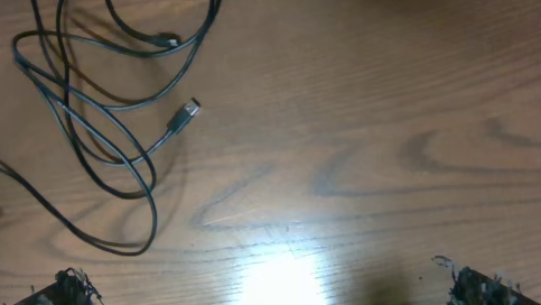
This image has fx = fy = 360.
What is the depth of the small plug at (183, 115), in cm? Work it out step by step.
Physical size: about 4.3 cm
Edges: (169, 130), (198, 102)
Size in pixels = sqrt((198 - 169)^2 + (130 - 102)^2) = 40 px
Distance from the camera = focal length * physical size / size in pixels = 360 * 4.3 / 40 = 38.7 cm
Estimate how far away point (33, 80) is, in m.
0.404
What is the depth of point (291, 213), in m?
0.378
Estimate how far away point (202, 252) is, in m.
0.399
